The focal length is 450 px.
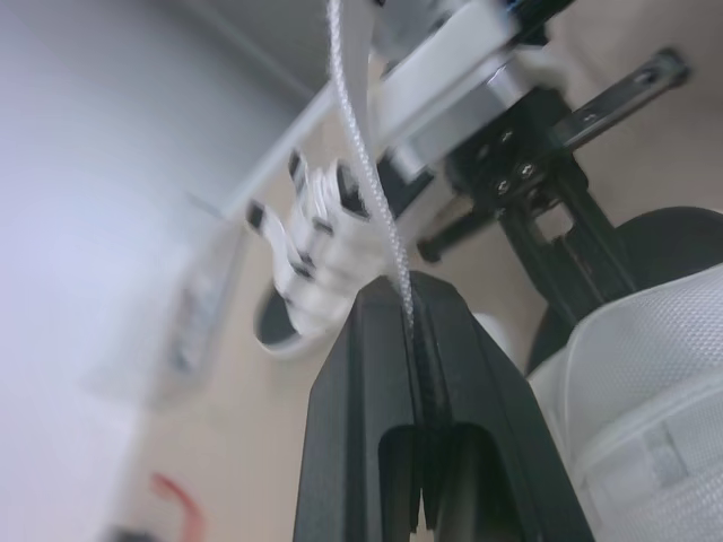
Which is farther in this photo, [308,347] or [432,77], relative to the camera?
[308,347]

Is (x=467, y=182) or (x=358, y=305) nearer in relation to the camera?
(x=358, y=305)

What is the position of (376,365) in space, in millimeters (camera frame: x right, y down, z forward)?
(2, 14, 64)

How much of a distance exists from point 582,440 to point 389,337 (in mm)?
95

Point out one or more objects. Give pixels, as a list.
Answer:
- white strap (364, 158)

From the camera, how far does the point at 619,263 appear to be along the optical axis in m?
0.153

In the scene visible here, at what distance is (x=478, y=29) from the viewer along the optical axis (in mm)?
118

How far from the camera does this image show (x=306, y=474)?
0.057 m

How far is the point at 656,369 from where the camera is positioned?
0.391ft

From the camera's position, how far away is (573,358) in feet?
0.477

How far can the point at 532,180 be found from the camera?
0.539 ft

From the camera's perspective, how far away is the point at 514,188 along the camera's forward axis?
6.54 inches

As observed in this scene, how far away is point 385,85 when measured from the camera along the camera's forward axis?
13.1 centimetres

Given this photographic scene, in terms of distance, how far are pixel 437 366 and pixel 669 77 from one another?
146mm

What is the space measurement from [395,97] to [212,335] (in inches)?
19.38

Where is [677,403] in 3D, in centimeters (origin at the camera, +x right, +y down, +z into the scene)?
(7.7, 3.4, 10.9)

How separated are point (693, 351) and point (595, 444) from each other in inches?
1.40

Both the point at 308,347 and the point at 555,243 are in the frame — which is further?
the point at 308,347
